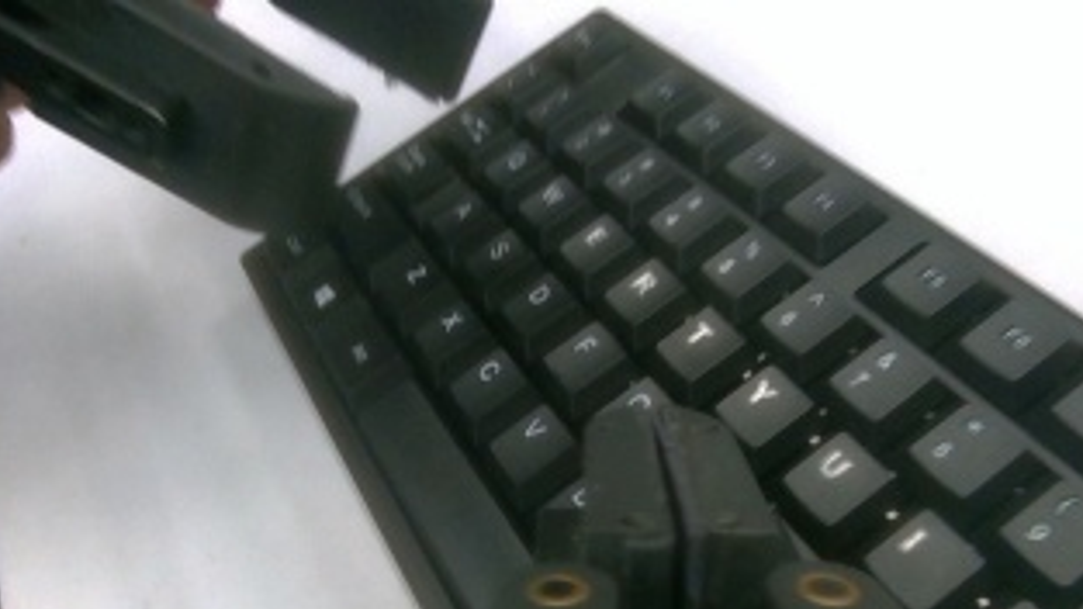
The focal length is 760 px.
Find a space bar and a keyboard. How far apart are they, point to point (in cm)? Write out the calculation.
Space bar: pixel (475, 551), depth ≈ 14.3 cm
Keyboard: pixel (607, 250), depth ≈ 16.8 cm
Gap across the image ≈ 6.8 cm
Depth gap = 16.8 − 14.3 = 2.5 cm
Total distance = √(gap across the image² + depth gap²) = √(6.8² + 2.5²) = 7.2 cm
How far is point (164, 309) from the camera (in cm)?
22.7
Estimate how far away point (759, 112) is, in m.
0.181
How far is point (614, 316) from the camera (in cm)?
16.1
